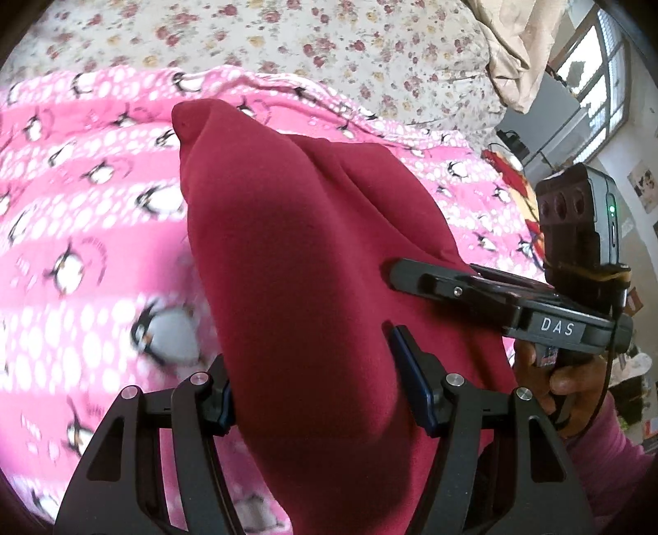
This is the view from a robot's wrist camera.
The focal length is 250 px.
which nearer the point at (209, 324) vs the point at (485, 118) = The point at (209, 324)
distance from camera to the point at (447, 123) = 53.4 centimeters
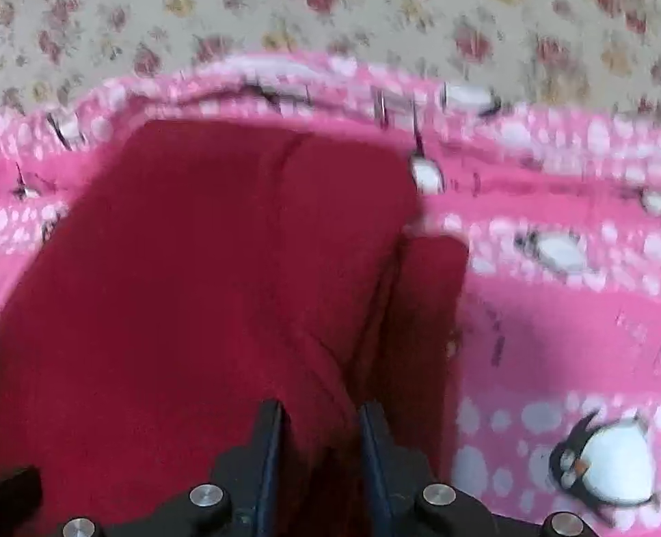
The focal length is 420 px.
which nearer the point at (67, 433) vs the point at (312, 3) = The point at (67, 433)
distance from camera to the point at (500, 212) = 26.3 centimeters
